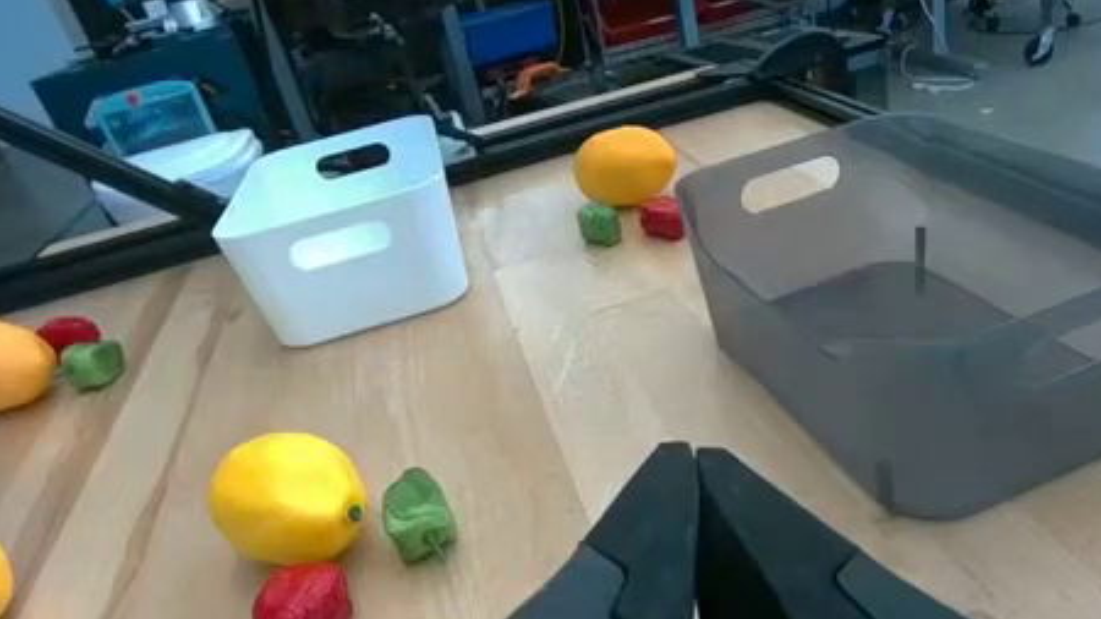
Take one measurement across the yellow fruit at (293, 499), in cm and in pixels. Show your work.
Real size ≈ 5.8 cm
Opposite edges: (211, 499), (363, 499)
Size in pixels = 363 - 211 = 152 px
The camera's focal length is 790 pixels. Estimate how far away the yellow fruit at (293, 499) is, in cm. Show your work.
Depth = focal length · real size / size in pixels = 790 · 5.8 / 152 = 30.1 cm
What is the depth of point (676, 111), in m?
0.757
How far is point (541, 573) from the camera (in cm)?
29.4
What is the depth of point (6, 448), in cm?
45.6
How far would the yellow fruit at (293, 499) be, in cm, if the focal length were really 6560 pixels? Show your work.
Depth = focal length · real size / size in pixels = 6560 · 5.8 / 152 = 250.3 cm
